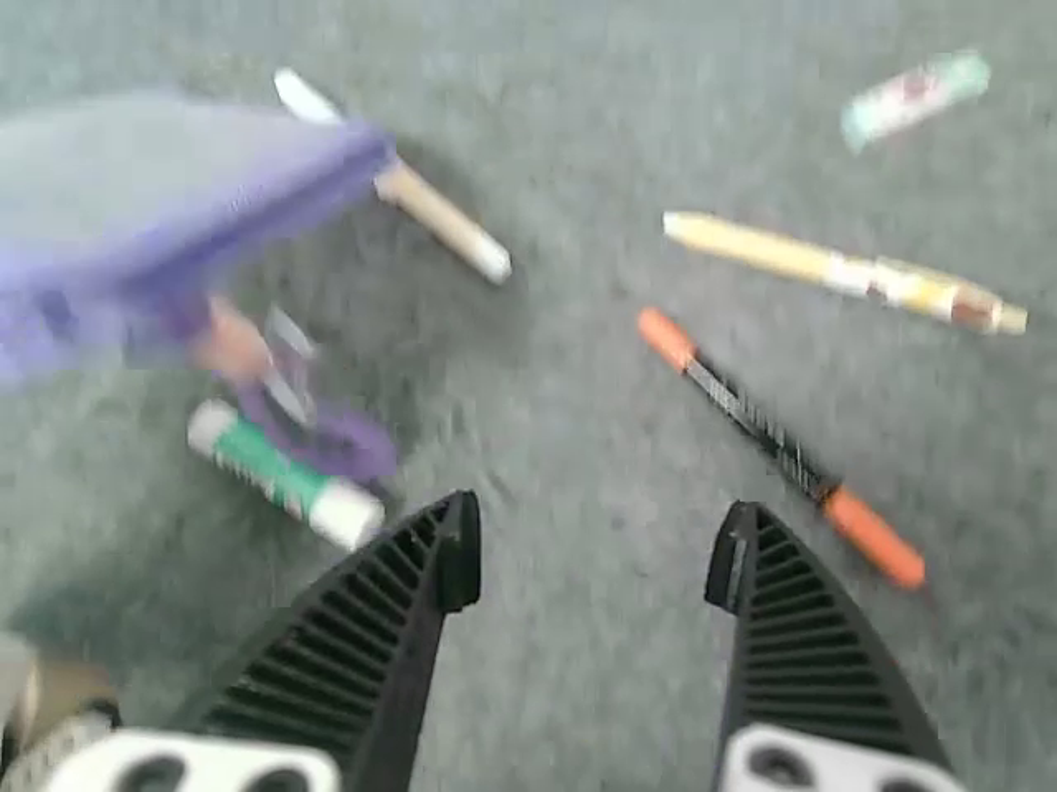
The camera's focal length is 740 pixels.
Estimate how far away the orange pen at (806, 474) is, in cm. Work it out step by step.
Physical span ≈ 13.8 cm
Opposite edges: (639, 316), (922, 583)
Span in the image = √((922 - 639)² + (583 - 316)²) = 389 px
Distance from the camera = focal length · physical span / span in the image = 740 · 13.8 / 389 = 26.3 cm
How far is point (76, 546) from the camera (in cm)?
29.1
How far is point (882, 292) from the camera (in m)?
0.293
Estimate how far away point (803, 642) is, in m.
0.094
